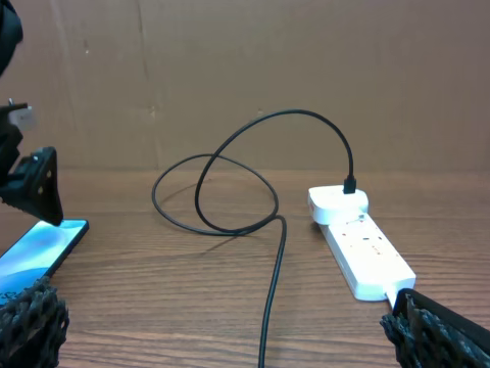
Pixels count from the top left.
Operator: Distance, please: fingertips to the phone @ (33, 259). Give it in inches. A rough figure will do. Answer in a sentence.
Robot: The gap between the jaw tips and the phone @ (33, 259) is about 15 inches.
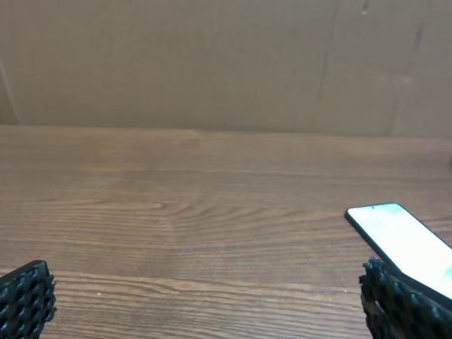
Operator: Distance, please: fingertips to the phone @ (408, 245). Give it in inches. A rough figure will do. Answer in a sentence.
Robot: The gap between the jaw tips and the phone @ (408, 245) is about 13 inches.
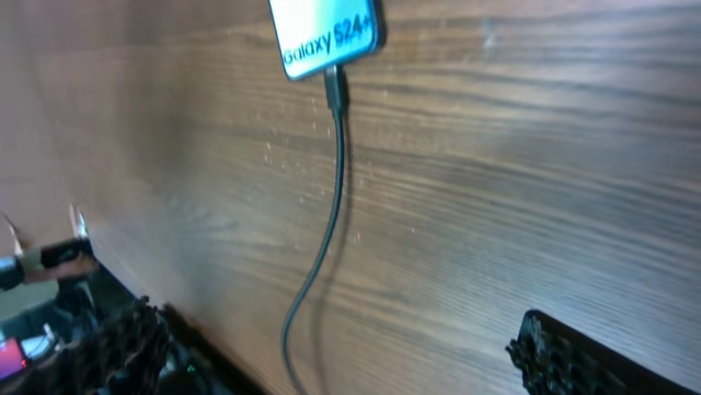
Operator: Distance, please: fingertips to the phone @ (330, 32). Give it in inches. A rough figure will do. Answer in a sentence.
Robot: The gap between the jaw tips and the phone @ (330, 32) is about 6 inches.
